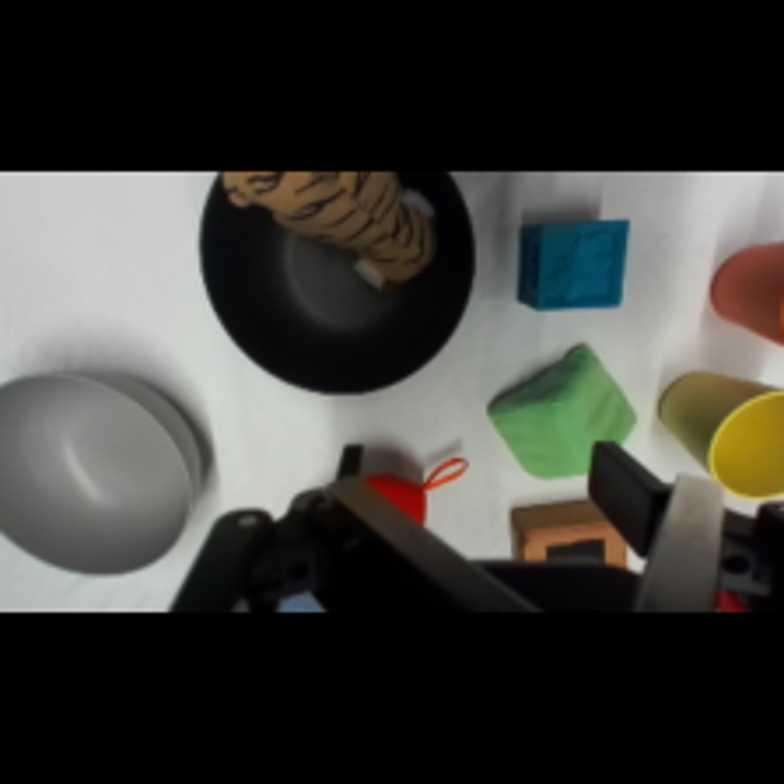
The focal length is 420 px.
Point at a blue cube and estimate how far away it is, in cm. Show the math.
Location: (582, 264)
Endpoints: (574, 225), (574, 306)
Size in the image = 306 - 225 = 81 px
Actual size ≈ 5.1 cm
Depth = focal length × actual size / size in the image = 420 × 5.1 / 81 = 26.4 cm
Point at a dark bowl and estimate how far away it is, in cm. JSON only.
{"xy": [299, 309], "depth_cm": 33.7}
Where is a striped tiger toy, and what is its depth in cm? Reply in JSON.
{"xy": [362, 215], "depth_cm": 24.3}
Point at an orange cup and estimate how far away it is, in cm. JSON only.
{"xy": [750, 288], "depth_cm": 28.2}
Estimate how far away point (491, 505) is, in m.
0.393
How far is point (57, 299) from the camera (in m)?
0.348
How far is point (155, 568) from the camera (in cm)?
43.0
